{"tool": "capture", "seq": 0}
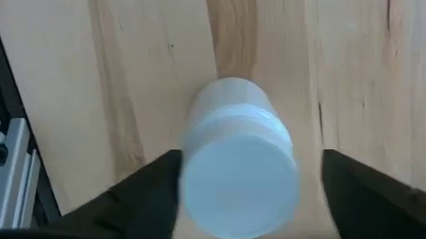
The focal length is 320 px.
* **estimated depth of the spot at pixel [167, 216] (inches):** 3.5
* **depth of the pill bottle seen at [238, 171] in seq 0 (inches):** 3.7
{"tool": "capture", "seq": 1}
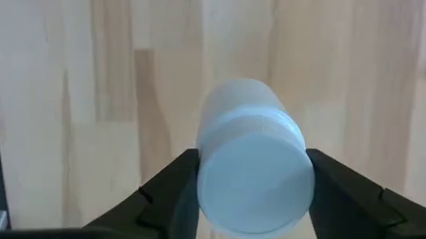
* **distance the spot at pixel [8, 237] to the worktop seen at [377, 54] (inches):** 8.0
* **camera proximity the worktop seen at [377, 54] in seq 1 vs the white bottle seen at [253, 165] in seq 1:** white bottle
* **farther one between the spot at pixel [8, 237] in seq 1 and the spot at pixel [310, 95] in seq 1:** spot at pixel [310, 95] in seq 1
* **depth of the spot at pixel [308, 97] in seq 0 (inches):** 5.9
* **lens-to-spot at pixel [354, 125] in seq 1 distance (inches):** 7.8
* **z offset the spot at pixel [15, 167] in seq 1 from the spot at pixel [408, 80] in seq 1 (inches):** 1.2
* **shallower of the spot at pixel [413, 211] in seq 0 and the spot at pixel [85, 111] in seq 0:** spot at pixel [413, 211] in seq 0
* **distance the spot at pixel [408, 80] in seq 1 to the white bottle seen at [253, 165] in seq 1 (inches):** 6.1
